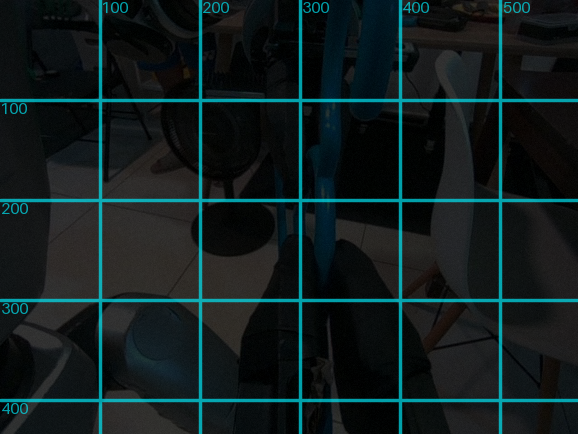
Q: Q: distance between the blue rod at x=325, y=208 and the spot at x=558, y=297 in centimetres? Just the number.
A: 76.5
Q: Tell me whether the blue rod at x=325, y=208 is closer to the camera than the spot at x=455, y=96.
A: yes
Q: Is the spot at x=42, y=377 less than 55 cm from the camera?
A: yes
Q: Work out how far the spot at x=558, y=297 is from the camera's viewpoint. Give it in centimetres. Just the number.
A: 67.2
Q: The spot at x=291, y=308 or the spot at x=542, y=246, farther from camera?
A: spot at x=542, y=246
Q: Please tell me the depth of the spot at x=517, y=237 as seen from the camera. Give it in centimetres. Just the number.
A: 78.5
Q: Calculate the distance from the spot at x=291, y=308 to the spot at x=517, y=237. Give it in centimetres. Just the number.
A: 86.9
